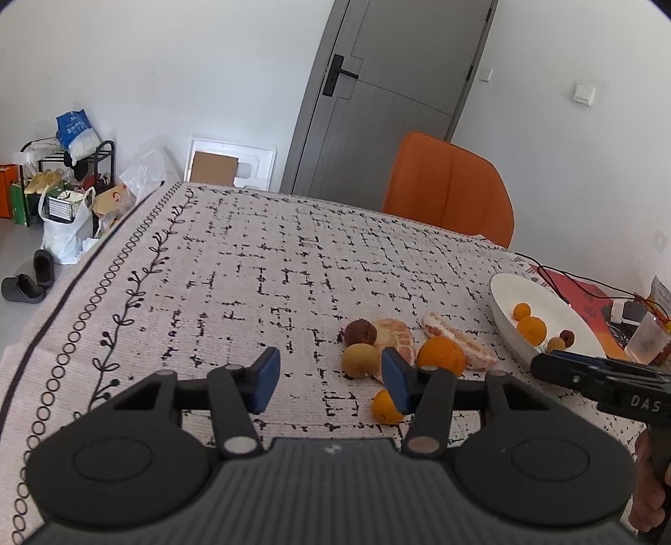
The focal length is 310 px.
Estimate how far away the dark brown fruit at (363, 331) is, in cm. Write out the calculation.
Actual span: about 2.6 cm
Edges: (343, 333), (376, 331)
Span in the image = sqrt((376 - 343)^2 + (333 - 331)^2) = 33 px
Distance = focal length * actual span / span in the image = 310 * 2.6 / 33 = 24.4 cm
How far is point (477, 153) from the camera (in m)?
1.42
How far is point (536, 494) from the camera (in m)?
0.04
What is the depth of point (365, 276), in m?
0.34
